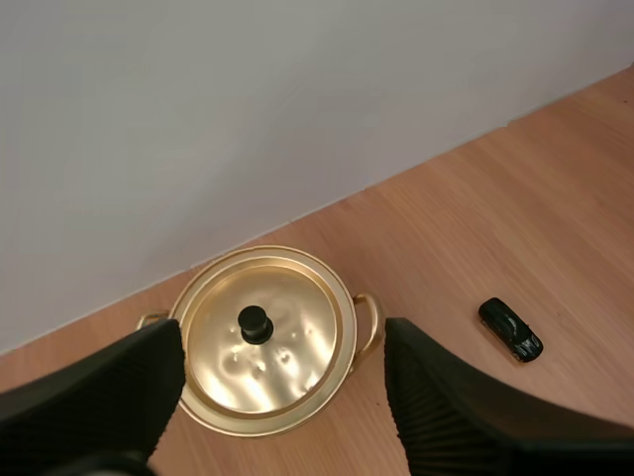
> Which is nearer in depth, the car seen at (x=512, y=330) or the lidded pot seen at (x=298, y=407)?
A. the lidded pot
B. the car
A
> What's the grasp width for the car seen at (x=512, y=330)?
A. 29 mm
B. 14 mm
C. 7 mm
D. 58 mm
A
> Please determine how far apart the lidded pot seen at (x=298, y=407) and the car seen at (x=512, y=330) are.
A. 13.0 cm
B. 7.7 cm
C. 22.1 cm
C
